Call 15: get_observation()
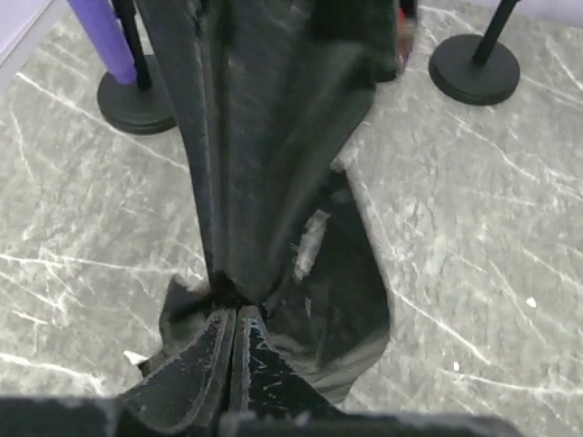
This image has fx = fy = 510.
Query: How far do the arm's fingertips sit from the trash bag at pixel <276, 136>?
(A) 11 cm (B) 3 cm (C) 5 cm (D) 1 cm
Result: (C)
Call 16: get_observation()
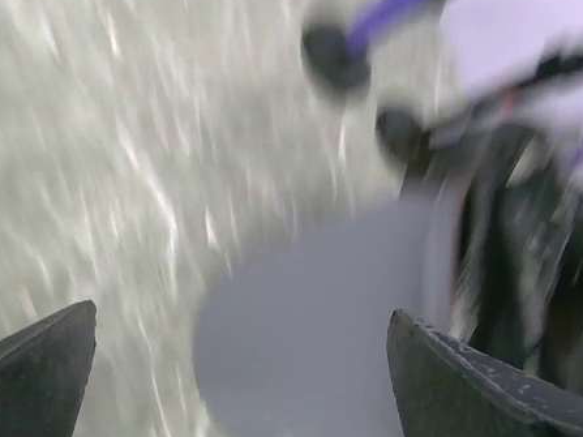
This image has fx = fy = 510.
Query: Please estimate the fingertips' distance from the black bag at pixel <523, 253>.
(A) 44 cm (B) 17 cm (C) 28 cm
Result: (B)
